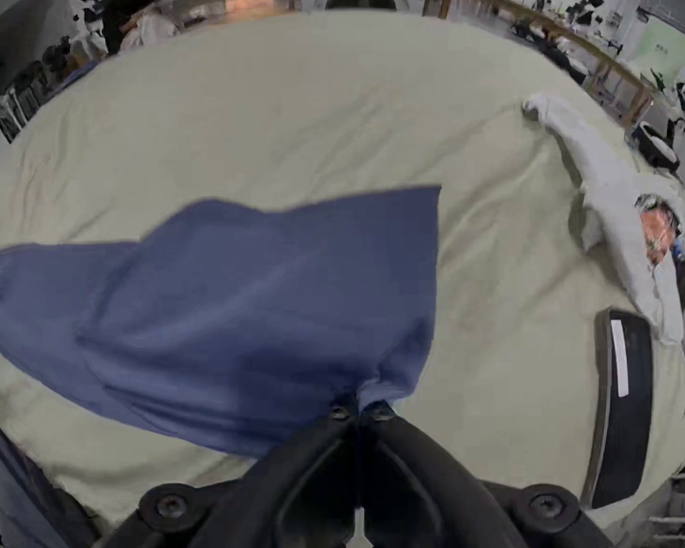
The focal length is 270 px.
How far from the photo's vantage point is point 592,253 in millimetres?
173

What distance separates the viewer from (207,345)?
0.141m

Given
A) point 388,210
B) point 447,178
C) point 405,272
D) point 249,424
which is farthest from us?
point 447,178

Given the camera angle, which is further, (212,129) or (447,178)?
(212,129)

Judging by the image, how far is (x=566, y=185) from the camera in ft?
0.676

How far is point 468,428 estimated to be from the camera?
127 millimetres

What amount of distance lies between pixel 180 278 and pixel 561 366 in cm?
26.8

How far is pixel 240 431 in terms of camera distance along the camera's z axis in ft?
0.401

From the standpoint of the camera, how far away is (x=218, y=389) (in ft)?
0.427

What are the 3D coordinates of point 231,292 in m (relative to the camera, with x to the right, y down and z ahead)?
(-0.067, 0.011, 0.154)

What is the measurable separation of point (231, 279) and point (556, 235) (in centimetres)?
25.6

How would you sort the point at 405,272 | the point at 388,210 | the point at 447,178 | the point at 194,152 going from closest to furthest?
the point at 405,272
the point at 388,210
the point at 447,178
the point at 194,152

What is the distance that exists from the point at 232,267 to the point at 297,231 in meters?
0.048

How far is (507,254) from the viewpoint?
6.82 inches

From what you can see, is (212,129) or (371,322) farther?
(212,129)

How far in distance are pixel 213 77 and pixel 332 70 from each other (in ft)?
0.603

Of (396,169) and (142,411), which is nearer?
(142,411)

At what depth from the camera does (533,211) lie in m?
0.191

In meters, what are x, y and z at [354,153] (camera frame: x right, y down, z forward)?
(0.010, -0.106, 0.221)

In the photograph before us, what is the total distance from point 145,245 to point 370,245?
0.173m

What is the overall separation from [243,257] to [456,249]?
5.64 inches

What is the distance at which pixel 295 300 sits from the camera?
151mm

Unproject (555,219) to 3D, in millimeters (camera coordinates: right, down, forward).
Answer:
(190, -50, 187)
